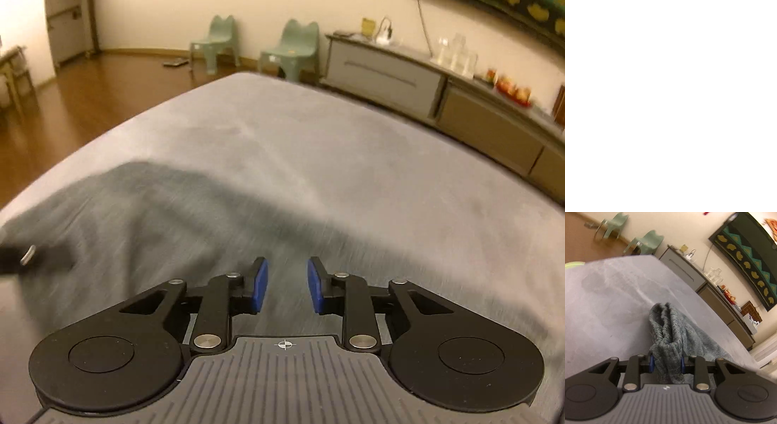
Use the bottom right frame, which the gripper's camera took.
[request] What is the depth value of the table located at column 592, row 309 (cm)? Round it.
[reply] 17 cm.
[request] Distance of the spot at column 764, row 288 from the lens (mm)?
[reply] 1351 mm.
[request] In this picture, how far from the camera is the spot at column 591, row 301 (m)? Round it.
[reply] 0.17 m.
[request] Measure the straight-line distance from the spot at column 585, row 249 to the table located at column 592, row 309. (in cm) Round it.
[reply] 145 cm.
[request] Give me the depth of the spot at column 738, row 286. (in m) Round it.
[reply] 1.56 m.
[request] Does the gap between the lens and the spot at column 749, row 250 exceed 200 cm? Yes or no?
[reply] No.
